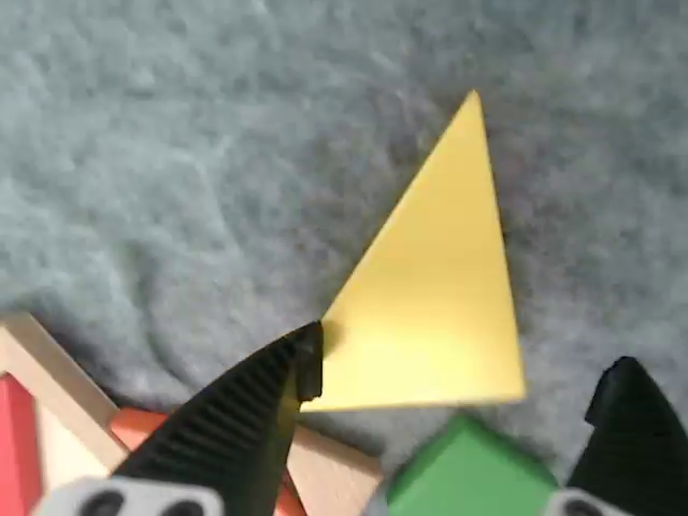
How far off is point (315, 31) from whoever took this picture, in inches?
That's 3.9 in.
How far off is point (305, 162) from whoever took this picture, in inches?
That's 4.4 in.
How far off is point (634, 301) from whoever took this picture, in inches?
That's 4.7 in.
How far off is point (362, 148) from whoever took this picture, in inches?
That's 4.3 in.
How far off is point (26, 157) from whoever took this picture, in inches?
That's 4.5 in.
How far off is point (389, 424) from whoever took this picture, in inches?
That's 5.5 in.
